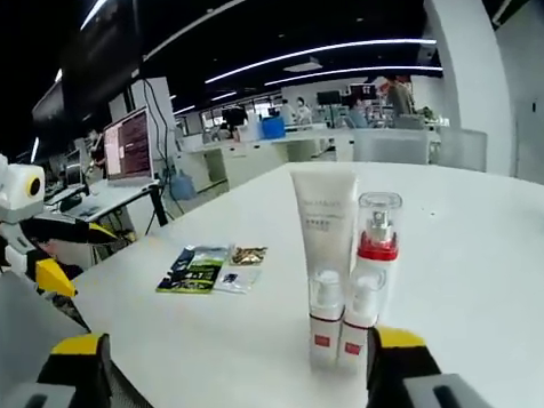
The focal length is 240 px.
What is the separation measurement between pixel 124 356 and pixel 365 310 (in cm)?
29.9

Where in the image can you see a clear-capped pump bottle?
(378,239)

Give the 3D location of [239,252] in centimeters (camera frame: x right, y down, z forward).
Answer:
(-6.4, 9.5, 46.8)

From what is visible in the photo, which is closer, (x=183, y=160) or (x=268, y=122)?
(x=268, y=122)

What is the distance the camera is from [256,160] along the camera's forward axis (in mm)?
2971

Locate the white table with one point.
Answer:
[514,285]

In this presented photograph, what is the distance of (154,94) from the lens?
424.8 centimetres

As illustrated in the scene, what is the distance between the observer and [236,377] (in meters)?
0.205

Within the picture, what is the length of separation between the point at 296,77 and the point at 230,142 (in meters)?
3.157

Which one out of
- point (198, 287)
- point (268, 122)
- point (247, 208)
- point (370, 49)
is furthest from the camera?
point (370, 49)

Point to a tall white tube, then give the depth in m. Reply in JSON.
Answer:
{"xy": [322, 228], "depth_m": 0.212}

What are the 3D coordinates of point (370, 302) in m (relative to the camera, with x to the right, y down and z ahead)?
(0.077, 0.071, 0.160)

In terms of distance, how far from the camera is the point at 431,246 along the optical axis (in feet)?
1.244

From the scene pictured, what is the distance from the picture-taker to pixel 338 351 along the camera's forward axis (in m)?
0.188

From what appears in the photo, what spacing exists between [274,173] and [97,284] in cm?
86.2

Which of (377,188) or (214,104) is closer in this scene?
(377,188)

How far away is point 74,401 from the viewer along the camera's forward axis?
0.111 ft

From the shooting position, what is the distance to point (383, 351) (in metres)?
0.071

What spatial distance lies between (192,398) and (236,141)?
3.313 m

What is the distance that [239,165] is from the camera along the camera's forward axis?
3137 mm
